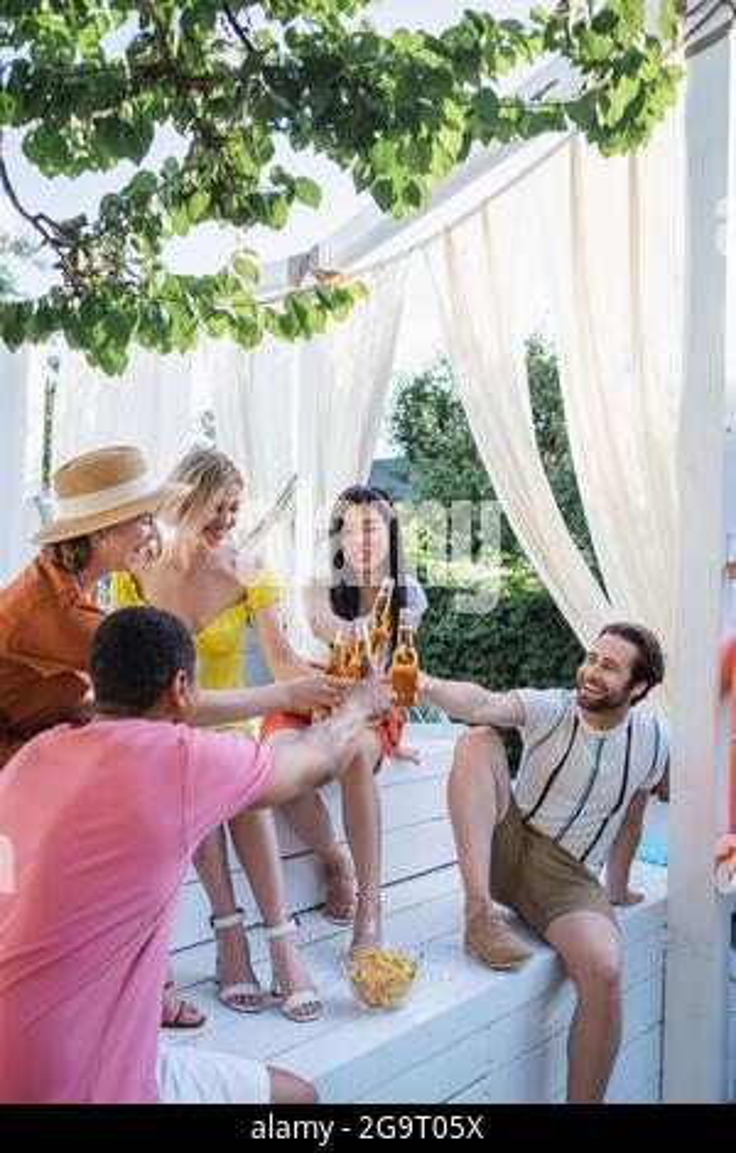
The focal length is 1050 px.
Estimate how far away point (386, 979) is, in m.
2.057
